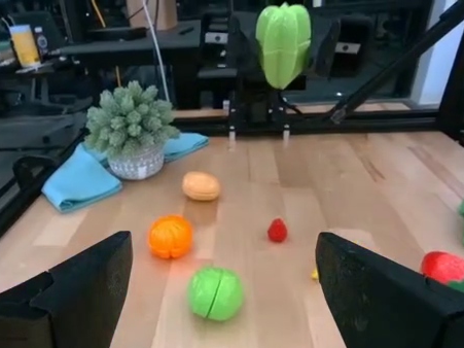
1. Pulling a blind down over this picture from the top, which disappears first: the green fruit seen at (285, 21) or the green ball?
The green fruit
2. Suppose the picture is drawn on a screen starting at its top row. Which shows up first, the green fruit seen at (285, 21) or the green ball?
The green fruit
